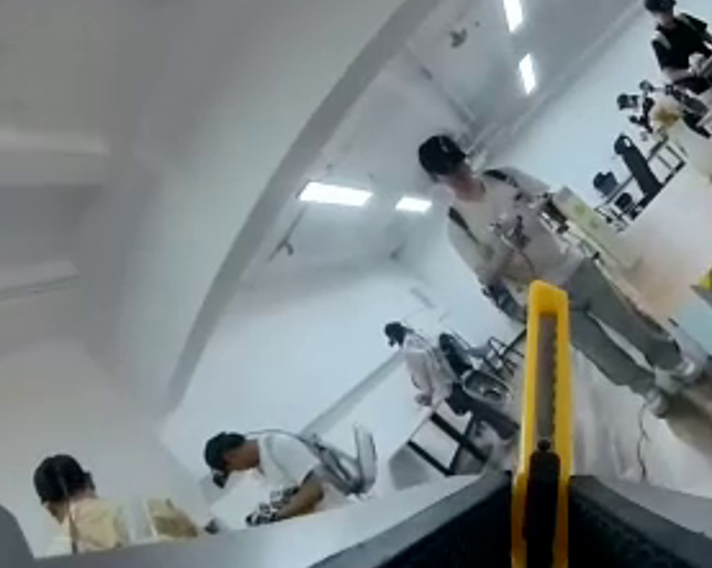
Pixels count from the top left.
### Where along the depth axis is the spot at (284,44), counting from the camera?
The camera is 171 cm from the spot at (284,44).

### Which one is farther, camera-wise: the spot at (209,147) or the spot at (628,65)?
the spot at (628,65)

### Depth to the spot at (348,430), please.
I'd say 321 cm.

### The spot at (651,566) and the spot at (273,155): how much farther off is the second one?
Estimated 175 cm.

